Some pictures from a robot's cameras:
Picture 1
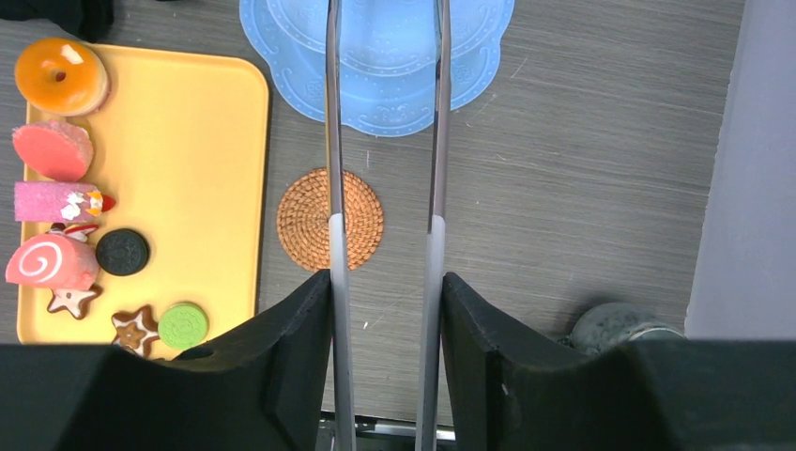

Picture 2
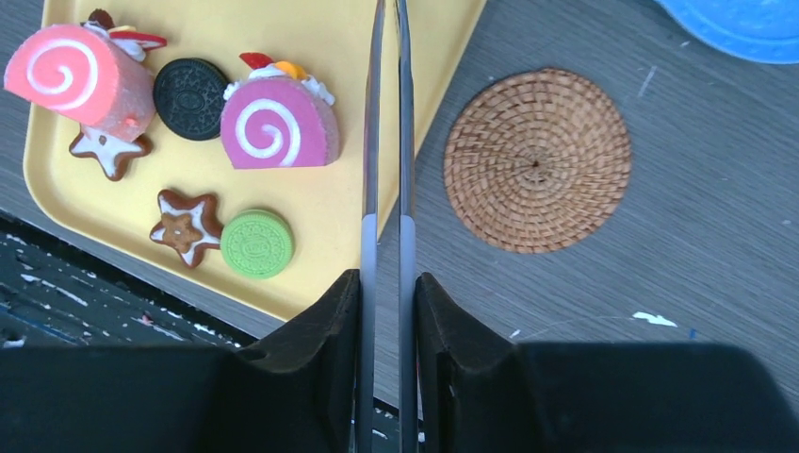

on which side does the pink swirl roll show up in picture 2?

left

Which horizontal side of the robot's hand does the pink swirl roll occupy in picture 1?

left

